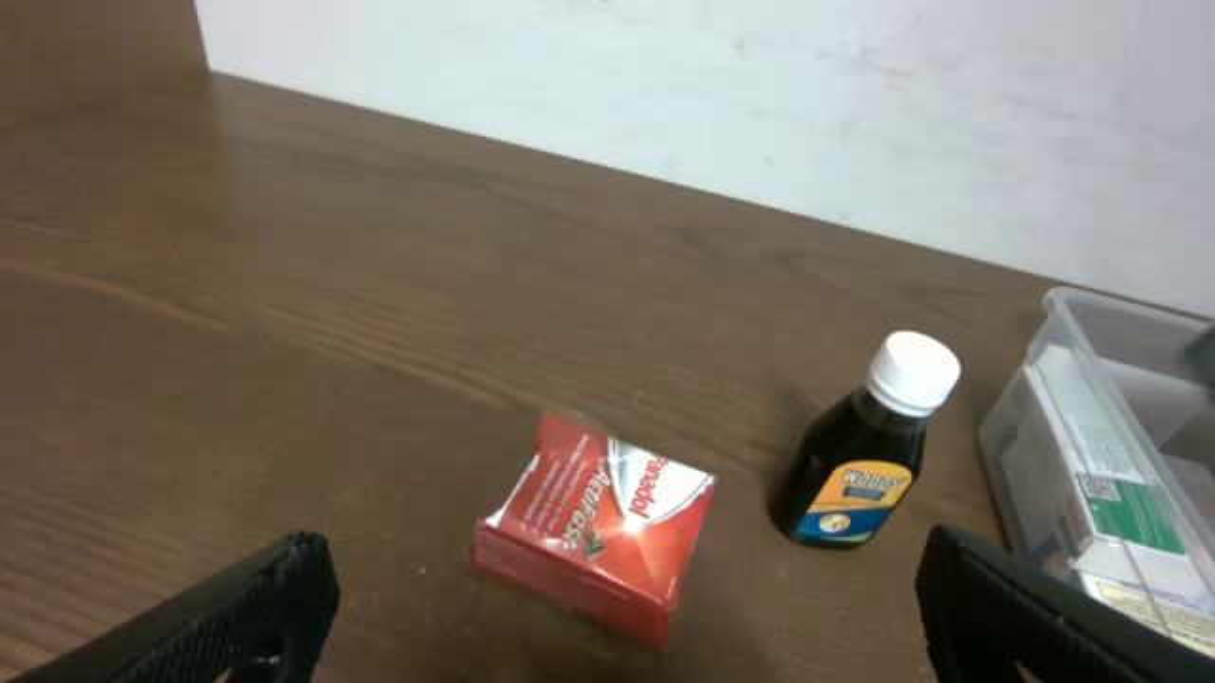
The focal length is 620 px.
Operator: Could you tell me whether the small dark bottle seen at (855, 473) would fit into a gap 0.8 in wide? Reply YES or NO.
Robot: NO.
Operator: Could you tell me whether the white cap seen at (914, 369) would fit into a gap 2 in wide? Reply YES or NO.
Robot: YES.
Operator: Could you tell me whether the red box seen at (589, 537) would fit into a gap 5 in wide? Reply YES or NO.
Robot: YES.
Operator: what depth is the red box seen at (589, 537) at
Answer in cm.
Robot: Approx. 24.2 cm.
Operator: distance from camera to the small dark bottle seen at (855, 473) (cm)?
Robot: Approx. 26.2 cm.
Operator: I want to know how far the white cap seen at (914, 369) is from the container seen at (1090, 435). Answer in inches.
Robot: Approx. 5.5 in.
